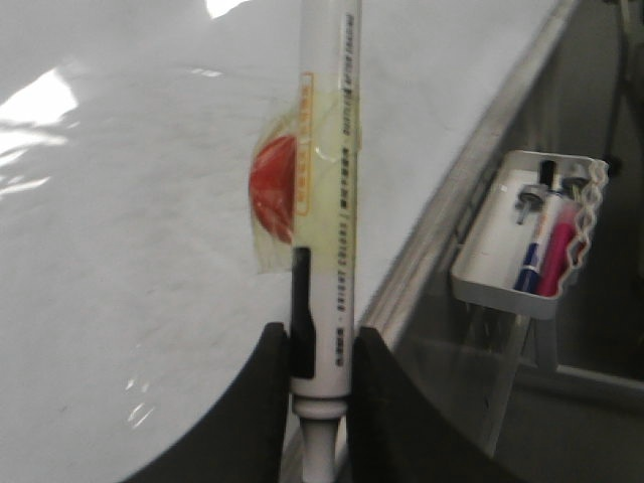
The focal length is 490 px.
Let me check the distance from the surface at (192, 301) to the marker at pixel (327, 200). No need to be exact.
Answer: 99 mm
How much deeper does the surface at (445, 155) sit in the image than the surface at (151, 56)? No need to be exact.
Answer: 68 mm
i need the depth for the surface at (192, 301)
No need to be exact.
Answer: 187 mm
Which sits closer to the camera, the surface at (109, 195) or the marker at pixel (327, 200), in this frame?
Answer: The marker at pixel (327, 200)
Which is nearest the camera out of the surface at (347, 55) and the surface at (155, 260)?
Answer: The surface at (347, 55)
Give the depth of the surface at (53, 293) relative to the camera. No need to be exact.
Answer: 167 mm
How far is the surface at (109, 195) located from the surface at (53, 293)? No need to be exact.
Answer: 42 mm
